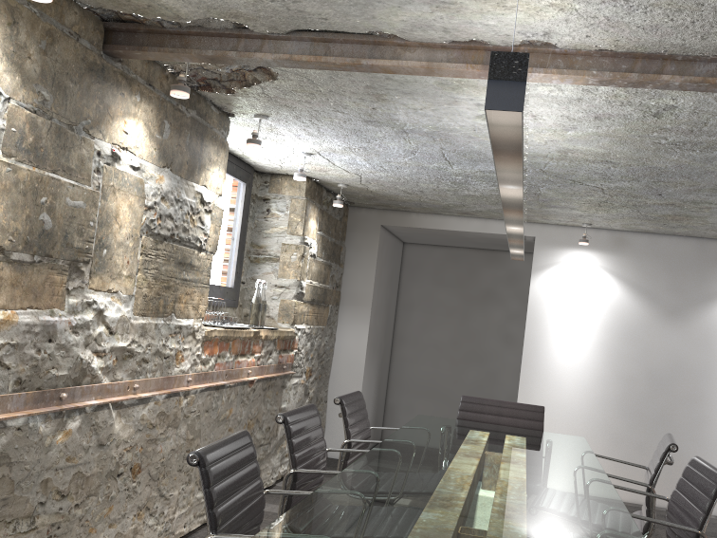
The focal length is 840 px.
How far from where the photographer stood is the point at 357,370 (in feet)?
23.3

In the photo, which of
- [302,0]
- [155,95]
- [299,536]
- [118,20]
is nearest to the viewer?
[299,536]

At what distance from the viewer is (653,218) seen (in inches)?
236

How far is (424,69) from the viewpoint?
284 cm

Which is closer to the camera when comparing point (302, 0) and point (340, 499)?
point (340, 499)

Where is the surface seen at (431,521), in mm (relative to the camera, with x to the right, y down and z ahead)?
(188, 653, 2160)

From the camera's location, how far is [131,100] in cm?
326

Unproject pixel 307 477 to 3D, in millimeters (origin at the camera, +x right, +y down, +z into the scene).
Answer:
(-190, 783, 3136)

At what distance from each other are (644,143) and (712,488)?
67.2 inches

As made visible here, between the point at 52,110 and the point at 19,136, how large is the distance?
198 mm

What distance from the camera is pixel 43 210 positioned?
2.74 metres

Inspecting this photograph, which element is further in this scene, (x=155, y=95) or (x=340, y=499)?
(x=155, y=95)

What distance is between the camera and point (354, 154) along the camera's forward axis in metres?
4.90

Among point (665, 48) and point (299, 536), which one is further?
point (665, 48)

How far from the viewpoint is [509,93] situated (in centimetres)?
158

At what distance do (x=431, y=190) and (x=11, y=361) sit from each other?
370 cm

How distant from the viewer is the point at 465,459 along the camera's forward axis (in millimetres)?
3254

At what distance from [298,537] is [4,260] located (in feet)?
4.42

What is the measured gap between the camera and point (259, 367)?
16.6 ft

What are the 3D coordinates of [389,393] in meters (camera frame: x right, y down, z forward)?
(0.31, 1.25, 8.40)

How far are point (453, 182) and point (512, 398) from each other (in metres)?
3.36

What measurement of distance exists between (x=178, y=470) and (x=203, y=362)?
54 centimetres

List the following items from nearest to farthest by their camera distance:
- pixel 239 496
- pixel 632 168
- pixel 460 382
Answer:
pixel 239 496 → pixel 632 168 → pixel 460 382
